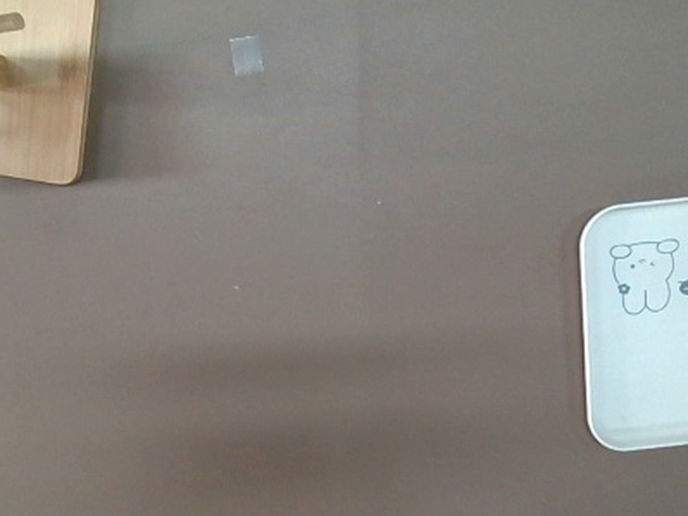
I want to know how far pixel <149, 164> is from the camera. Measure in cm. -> Approximately 56.3 cm.
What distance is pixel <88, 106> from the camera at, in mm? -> Approximately 552 mm.
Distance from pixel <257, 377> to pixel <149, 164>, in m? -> About 0.204 m apart.
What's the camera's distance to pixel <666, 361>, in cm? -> Its depth is about 59.8 cm.
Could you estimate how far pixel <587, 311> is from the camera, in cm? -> Somewhere near 59.0 cm.
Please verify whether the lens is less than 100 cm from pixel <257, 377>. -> Yes.
